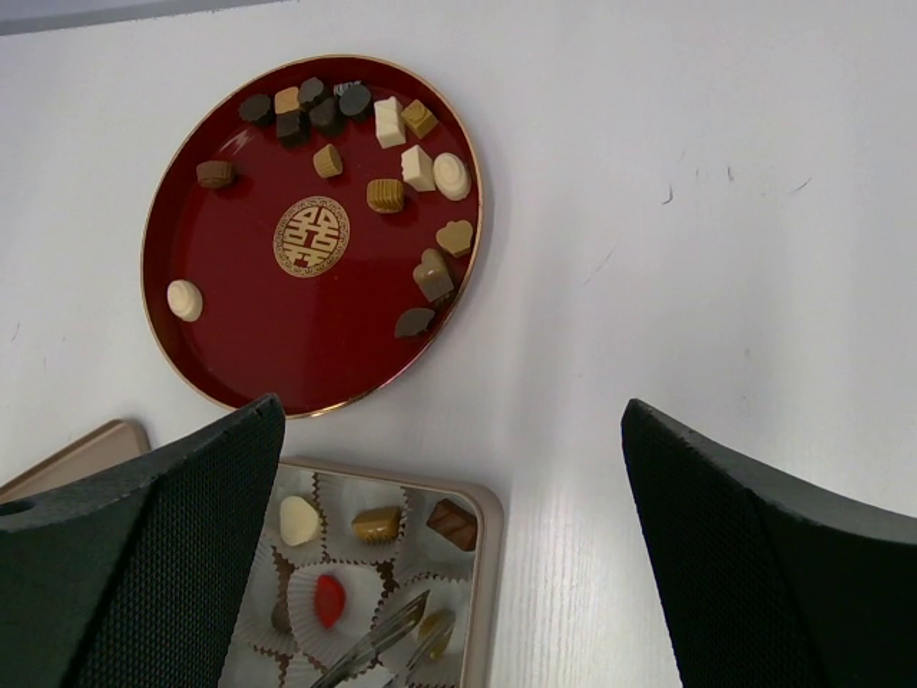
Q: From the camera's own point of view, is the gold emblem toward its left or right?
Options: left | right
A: left
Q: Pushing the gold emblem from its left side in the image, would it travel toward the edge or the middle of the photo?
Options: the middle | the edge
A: the middle
